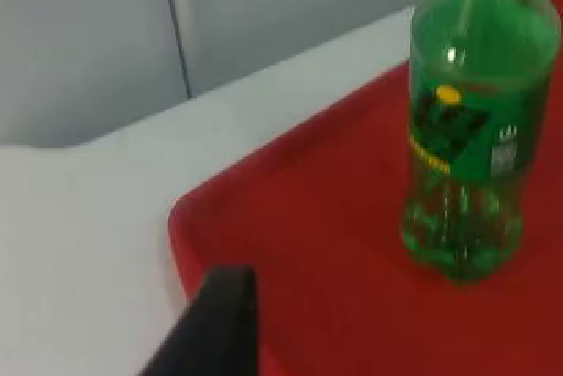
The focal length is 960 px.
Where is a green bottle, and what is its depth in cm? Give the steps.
Pixel: (486, 30)
Edge pixels: (411, 53), (547, 81)
Span in pixels = sqrt((547 - 411)^2 + (81 - 53)^2) = 139 px
True span ≈ 5.7 cm
Depth = focal length * true span / span in pixels = 960 * 5.7 / 139 = 39.4 cm
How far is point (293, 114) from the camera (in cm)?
60.5
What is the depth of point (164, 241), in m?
0.542
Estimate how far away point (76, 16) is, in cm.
56.8
